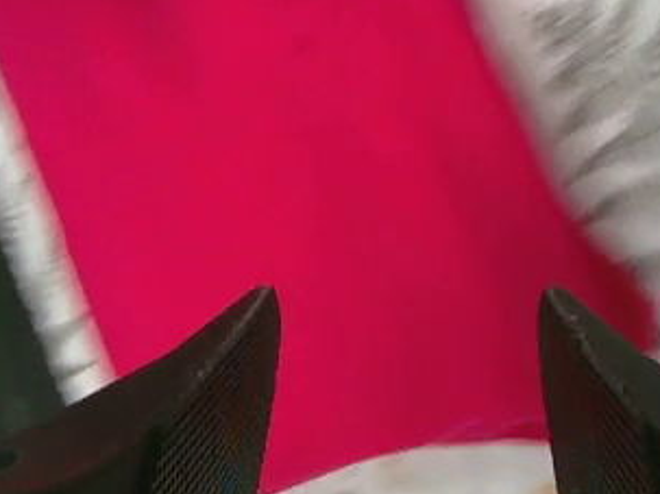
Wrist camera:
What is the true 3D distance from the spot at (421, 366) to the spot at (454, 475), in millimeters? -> 46mm
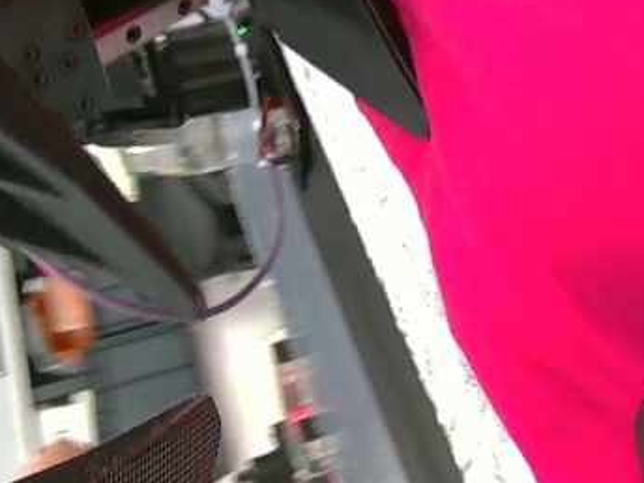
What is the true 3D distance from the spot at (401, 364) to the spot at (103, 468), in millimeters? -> 283mm
